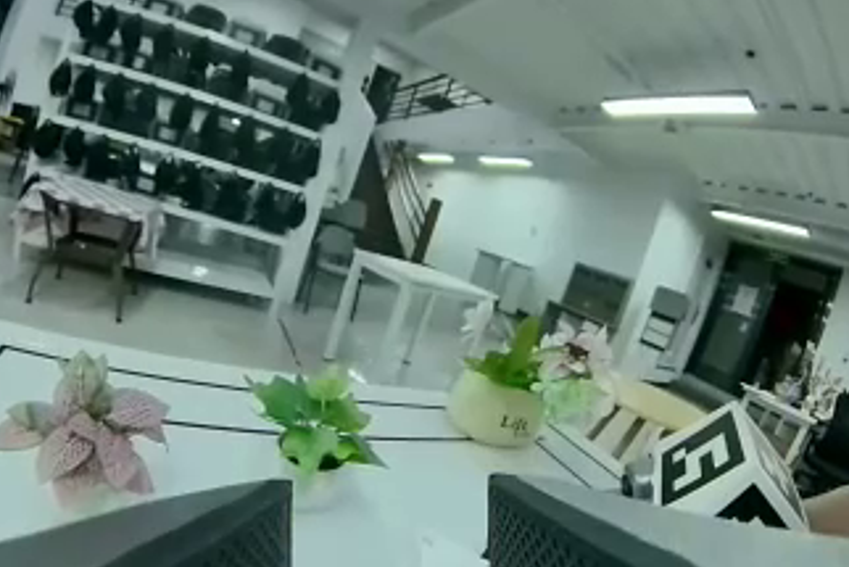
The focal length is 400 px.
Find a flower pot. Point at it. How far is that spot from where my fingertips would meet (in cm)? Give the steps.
Where the fingertips would meet: at (423, 463), depth ~ 11.0 cm
Flower pot: at (502, 417), depth ~ 45.7 cm
Ahead = object depth - fingertip depth = 45.7 - 11.0 = 34.7 cm
Right of the fingertips ~ 12.0 cm
Down from the fingertips ~ 11.2 cm
Distance = sqrt(ahead**2 + right**2 + down**2) = sqrt(34.7**2 + 12.0**2 + 11.2**2) = 38.4 cm
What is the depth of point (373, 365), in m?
2.805
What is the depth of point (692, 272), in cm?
480.8
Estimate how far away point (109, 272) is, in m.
2.619
